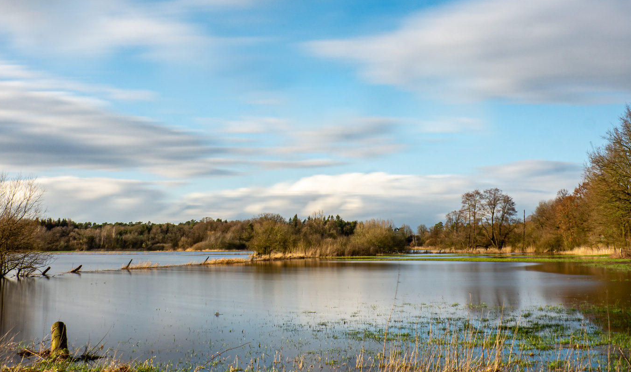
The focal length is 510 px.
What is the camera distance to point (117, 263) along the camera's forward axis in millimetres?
53049

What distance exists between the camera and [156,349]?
11666 mm

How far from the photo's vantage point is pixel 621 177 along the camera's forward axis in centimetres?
3447

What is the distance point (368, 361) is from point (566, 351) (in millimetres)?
4136

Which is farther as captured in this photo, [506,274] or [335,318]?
[506,274]

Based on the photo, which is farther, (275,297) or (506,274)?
(506,274)

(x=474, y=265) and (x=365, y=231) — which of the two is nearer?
(x=474, y=265)

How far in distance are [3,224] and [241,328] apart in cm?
2190

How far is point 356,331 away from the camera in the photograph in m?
13.5

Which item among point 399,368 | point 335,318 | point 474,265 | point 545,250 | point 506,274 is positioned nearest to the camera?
point 399,368

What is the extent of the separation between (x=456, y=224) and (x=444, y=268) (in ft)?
129

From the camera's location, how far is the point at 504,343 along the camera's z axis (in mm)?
11624

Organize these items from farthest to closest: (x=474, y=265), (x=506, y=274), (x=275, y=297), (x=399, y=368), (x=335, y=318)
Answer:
1. (x=474, y=265)
2. (x=506, y=274)
3. (x=275, y=297)
4. (x=335, y=318)
5. (x=399, y=368)

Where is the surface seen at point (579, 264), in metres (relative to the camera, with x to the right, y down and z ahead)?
(20.96, 6.20, 41.35)

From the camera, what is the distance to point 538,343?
11482mm

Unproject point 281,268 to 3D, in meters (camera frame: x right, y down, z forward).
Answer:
(-2.81, 6.65, 41.70)

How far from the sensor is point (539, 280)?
27.8 metres

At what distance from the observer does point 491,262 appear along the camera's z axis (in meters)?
50.5

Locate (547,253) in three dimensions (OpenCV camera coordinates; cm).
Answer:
(2635, 768, 5917)

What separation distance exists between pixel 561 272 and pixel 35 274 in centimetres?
3538

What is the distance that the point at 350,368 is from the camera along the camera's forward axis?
9670 millimetres

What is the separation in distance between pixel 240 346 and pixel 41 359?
405cm

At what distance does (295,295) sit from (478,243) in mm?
58814
